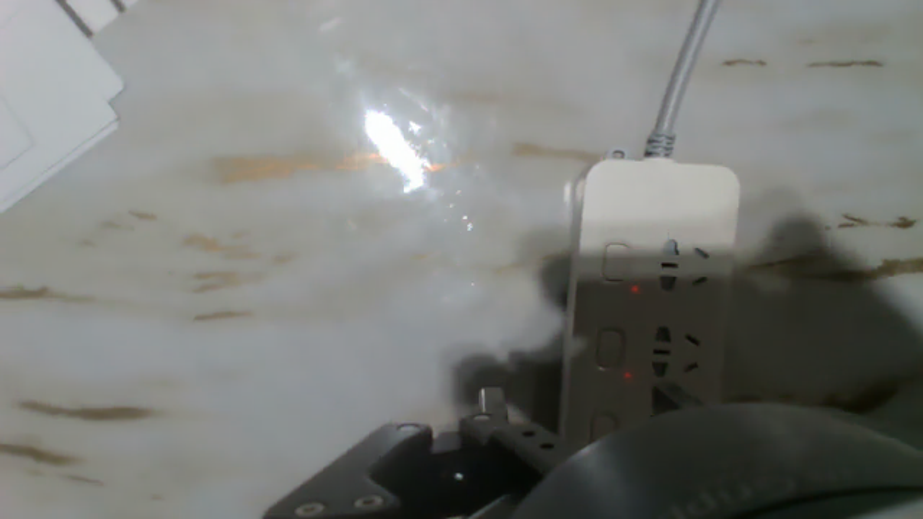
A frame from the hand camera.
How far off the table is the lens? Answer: Approximately 33.8 centimeters.
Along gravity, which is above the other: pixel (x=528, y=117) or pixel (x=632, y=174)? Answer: Pixel (x=632, y=174).
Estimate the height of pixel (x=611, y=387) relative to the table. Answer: Approximately 2.8 centimeters.
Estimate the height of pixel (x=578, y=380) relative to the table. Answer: Approximately 2.7 centimeters.
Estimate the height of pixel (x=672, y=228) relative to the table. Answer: Approximately 2.9 centimeters.
